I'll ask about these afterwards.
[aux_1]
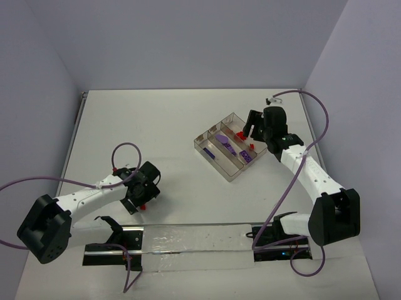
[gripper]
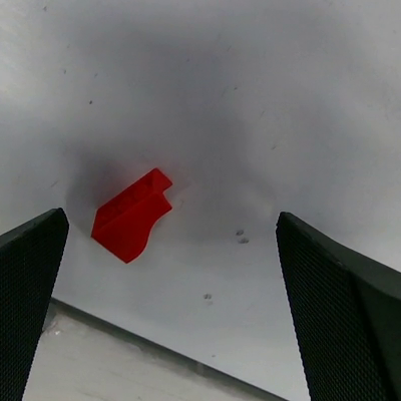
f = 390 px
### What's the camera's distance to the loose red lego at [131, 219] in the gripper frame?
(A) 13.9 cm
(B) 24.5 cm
(A)

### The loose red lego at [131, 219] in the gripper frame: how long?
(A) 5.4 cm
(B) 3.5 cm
(B)

